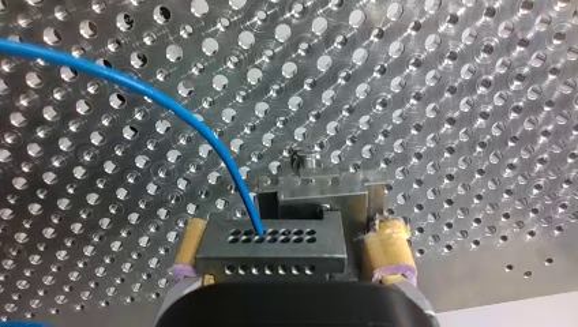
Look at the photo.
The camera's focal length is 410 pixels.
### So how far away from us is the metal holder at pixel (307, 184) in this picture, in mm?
around 131 mm

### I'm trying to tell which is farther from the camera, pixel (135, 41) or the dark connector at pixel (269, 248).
pixel (135, 41)

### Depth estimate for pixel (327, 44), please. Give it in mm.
around 224 mm

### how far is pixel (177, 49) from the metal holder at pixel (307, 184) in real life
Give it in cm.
around 13.3 cm

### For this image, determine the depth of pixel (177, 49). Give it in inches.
around 8.8 in

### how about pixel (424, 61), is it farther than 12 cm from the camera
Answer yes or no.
yes

